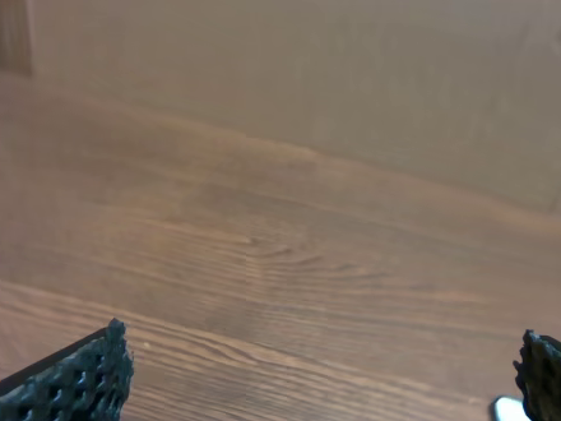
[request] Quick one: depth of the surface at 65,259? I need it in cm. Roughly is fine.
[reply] 35 cm
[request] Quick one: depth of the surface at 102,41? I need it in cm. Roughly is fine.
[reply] 62 cm
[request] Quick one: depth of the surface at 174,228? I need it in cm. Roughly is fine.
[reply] 41 cm
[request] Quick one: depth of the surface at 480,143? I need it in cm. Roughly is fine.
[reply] 57 cm
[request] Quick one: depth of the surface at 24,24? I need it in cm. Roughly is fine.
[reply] 64 cm
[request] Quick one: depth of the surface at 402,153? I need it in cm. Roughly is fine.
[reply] 60 cm
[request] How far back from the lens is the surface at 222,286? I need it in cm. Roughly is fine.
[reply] 35 cm
